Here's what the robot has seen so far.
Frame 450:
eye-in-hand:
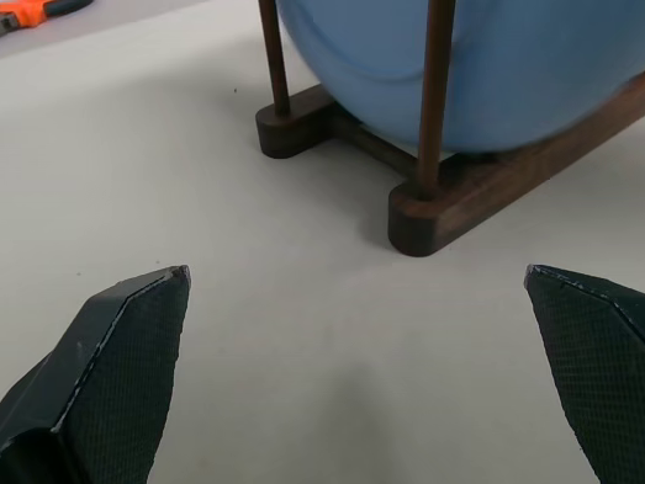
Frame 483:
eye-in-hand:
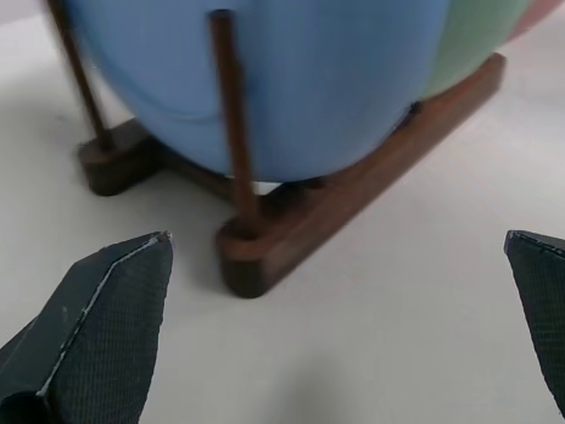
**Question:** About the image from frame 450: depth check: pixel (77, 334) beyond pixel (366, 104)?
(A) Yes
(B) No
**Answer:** B

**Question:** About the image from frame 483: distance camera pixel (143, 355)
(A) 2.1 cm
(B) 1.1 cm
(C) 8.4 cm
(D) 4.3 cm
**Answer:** C

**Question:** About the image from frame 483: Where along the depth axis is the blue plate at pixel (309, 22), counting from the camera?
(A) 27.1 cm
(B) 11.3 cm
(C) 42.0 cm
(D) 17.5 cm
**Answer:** B

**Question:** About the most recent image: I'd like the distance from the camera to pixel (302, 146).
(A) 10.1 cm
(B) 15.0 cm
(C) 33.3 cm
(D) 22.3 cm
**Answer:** B

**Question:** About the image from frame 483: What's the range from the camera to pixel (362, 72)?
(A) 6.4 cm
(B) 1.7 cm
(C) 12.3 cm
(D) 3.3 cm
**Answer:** C

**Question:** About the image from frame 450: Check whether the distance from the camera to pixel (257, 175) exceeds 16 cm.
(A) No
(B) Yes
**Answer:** B

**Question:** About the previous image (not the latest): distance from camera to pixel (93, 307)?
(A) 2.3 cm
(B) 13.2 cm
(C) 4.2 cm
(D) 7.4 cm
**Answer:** D

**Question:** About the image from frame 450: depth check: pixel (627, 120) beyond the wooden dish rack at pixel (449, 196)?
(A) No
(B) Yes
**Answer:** B

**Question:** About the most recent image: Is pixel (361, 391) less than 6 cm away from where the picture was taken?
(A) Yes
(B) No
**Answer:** B

